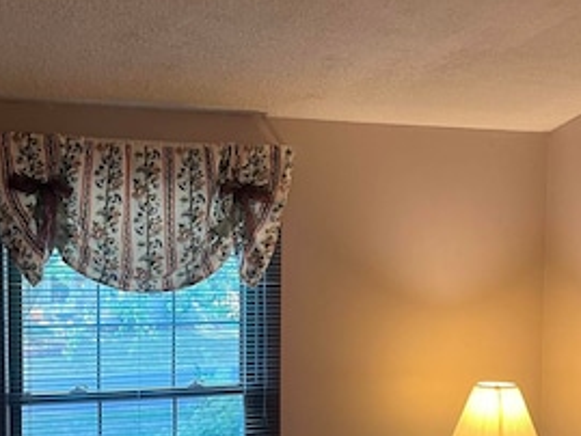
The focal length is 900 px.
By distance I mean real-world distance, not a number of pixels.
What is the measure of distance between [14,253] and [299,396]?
1237 millimetres

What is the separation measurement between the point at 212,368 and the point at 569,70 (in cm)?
175

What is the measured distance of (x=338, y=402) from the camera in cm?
367

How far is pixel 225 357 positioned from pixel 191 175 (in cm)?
73

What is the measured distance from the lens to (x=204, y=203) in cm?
343

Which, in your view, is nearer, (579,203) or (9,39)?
(9,39)

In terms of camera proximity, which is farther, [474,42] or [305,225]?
[305,225]

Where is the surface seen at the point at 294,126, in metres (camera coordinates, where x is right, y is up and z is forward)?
(0.02, 0.36, 3.66)

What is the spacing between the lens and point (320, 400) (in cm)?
365

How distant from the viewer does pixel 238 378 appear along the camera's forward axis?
11.7ft

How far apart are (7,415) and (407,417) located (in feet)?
5.29

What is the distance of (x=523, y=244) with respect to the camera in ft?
13.0

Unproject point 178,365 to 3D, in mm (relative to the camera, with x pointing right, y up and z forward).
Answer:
(-437, -580, 3502)

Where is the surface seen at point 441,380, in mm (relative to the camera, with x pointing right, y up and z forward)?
(654, -705, 3825)

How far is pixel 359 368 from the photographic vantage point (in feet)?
12.2

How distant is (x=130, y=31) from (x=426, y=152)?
1523 millimetres

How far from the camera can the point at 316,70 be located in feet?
10.3

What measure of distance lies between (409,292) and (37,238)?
5.00ft

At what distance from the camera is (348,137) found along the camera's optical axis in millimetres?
3714

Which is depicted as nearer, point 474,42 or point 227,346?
point 474,42

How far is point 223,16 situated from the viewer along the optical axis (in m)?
2.70
